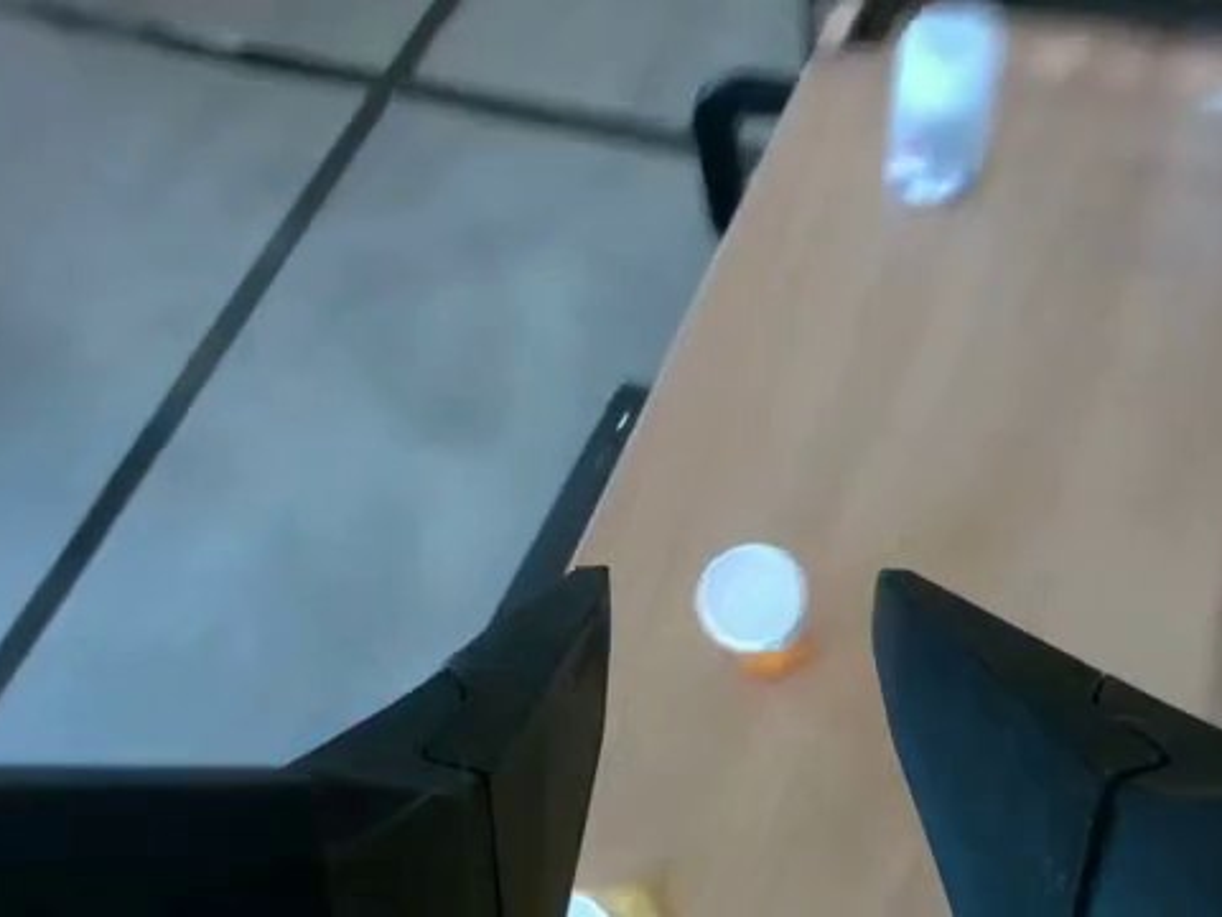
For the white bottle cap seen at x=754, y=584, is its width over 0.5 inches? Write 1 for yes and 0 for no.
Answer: 1
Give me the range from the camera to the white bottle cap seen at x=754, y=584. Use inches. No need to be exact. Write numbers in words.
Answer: Eight inches.
